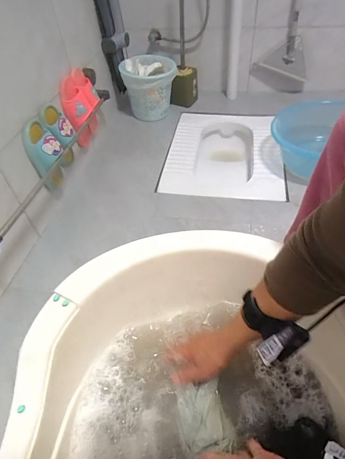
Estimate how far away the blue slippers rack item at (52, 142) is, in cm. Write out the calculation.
Endpoints: (26, 122), (61, 181)
Actual size ≈ 19.8 cm
Apparent size = √((61 - 26)² + (181 - 122)²) = 69 px
Focal length ≈ 300 px
Distance from the camera = focal length · actual size / apparent size = 300 · 19.8 / 69 = 86.1 cm
